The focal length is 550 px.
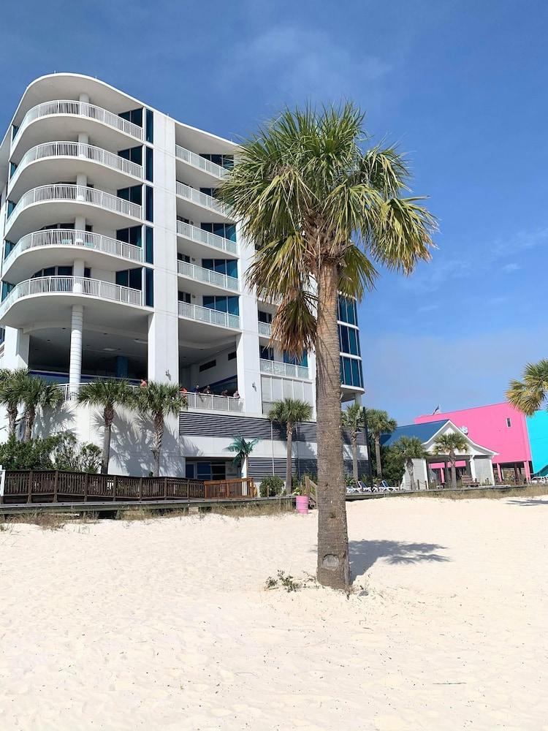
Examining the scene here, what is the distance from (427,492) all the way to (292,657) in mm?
28374

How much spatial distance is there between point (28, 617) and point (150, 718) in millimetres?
3672

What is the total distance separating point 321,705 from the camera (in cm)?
516

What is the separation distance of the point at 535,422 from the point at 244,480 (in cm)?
4127

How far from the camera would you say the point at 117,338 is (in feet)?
110

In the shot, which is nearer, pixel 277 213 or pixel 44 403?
pixel 277 213

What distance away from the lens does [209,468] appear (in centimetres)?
3319

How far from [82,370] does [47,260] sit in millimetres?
11702

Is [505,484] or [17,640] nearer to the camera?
[17,640]

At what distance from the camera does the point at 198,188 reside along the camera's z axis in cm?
3797

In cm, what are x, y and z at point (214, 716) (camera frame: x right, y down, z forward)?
(-53, 312, 491)

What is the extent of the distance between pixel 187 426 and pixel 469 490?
18.6m

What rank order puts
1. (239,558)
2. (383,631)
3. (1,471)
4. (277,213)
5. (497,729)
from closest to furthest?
(497,729), (383,631), (277,213), (239,558), (1,471)

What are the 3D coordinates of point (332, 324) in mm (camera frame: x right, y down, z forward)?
(1059, -739, 10055)

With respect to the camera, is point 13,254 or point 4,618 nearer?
point 4,618

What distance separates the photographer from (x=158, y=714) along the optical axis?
194 inches

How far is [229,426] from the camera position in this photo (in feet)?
107

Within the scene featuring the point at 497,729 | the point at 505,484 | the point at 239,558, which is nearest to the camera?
the point at 497,729

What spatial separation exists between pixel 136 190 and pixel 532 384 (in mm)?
24478

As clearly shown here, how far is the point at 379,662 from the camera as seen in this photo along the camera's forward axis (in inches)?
248

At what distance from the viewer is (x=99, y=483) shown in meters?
19.3

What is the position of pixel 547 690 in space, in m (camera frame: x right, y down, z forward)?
(2.73, 3.24, 5.51)

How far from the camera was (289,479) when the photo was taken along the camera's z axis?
33.0 m
